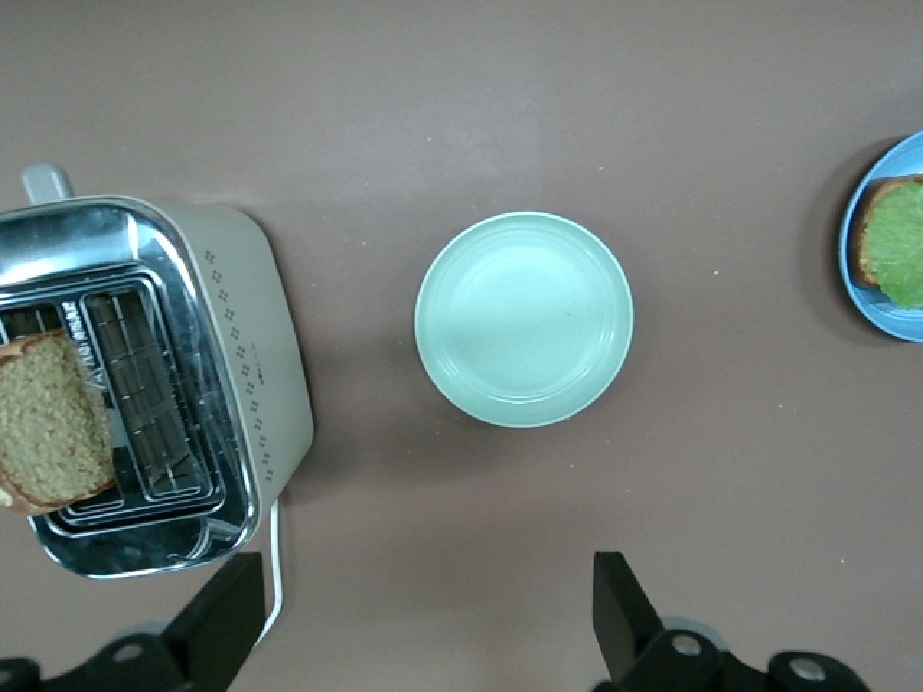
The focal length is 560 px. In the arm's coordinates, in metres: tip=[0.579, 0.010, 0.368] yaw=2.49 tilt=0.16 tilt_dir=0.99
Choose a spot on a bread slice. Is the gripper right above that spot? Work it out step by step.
Bread slice: pixel (55, 436)
Going straight down, the gripper lands at: (450, 324)
Error right in the image ≈ -0.241 m
Error up in the image ≈ -0.028 m
Image right, in the arm's axes = (cos(yaw), sin(yaw)) = (cos(2.49), sin(2.49)) = (-0.795, 0.606)
Image up, in the arm's axes = (-sin(yaw), cos(yaw)) = (-0.606, -0.795)
Move = error right × image right + error up × image up = -0.241 × (-0.795, 0.606) + (-0.028) × (-0.606, -0.795) = (0.209, -0.124) m
Target = tip + move = (0.579, 0.010) + (0.209, -0.124) = (0.788, -0.114) m
Length of the move = √(0.209² + (-0.124)²) = 0.243 m
Lined up (within 0.02 m)? 0.243 ≥ 0.02, so no
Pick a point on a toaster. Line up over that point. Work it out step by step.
Toaster: pixel (165, 294)
Going straight down, the gripper lands at: (450, 324)
Error right in the image ≈ -0.168 m
Error up in the image ≈ 0.057 m
Image right, in the arm's axes = (cos(yaw), sin(yaw)) = (cos(2.49), sin(2.49)) = (-0.795, 0.606)
Image up, in the arm's axes = (-sin(yaw), cos(yaw)) = (-0.606, -0.795)
Move = error right × image right + error up × image up = -0.168 × (-0.795, 0.606) + 0.057 × (-0.606, -0.795) = (0.099, -0.147) m
Target = tip + move = (0.579, 0.010) + (0.099, -0.147) = (0.678, -0.137) m
Length of the move = √(0.099² + (-0.147)²) = 0.177 m
Lined up before the move (within 0.02 m)? 0.177 ≥ 0.02, so no
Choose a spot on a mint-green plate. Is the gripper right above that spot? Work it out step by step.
Mint-green plate: pixel (524, 302)
Going straight down, the gripper lands at: (450, 324)
Error right in the image ≈ 0.070 m
Error up in the image ≈ 0.018 m
Image right, in the arm's axes = (cos(yaw), sin(yaw)) = (cos(2.49), sin(2.49)) = (-0.795, 0.606)
Image up, in the arm's axes = (-sin(yaw), cos(yaw)) = (-0.606, -0.795)
Move = error right × image right + error up × image up = 0.070 × (-0.795, 0.606) + 0.018 × (-0.606, -0.795) = (-0.067, 0.028) m
Target = tip + move = (0.579, 0.010) + (-0.067, 0.028) = (0.512, 0.038) m
Length of the move = √((-0.067)² + 0.028²) = 0.073 m
Lined up (within 0.02 m)? 0.073 ≥ 0.02, so no
